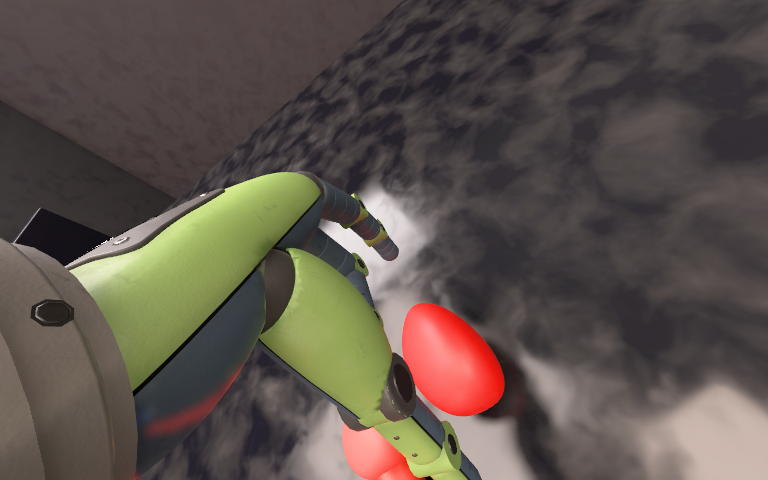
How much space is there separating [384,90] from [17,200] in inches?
52.98

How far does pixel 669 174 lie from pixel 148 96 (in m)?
1.656

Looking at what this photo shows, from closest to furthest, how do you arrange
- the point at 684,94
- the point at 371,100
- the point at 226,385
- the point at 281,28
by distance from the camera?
the point at 226,385 < the point at 684,94 < the point at 371,100 < the point at 281,28

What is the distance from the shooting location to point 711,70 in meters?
0.238

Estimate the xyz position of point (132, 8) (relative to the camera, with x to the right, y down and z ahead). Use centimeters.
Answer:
(-86.4, -79.6, 108.0)

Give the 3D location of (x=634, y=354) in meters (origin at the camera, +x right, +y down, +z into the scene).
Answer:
(0.147, 0.067, 0.185)

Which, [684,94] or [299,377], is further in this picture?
[684,94]

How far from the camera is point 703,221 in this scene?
197mm

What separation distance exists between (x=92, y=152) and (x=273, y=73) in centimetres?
87.2

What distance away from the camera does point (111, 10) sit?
1.071m

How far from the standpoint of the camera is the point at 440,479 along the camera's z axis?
12.3 centimetres

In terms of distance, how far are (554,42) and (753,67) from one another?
0.561 ft

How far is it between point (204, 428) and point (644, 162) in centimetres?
49.5

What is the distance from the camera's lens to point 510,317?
23.2cm

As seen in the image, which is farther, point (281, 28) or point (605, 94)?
point (281, 28)

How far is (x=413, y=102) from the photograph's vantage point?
0.440 metres

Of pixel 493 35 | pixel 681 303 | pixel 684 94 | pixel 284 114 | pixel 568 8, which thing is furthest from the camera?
pixel 284 114

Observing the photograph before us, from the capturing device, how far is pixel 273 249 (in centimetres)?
8.5

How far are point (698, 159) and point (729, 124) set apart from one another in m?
0.032

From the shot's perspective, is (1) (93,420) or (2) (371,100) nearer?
(1) (93,420)

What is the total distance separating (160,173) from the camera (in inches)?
59.71

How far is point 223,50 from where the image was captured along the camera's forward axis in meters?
1.226

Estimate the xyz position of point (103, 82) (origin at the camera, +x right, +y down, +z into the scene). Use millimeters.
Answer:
(-1079, -606, 1208)
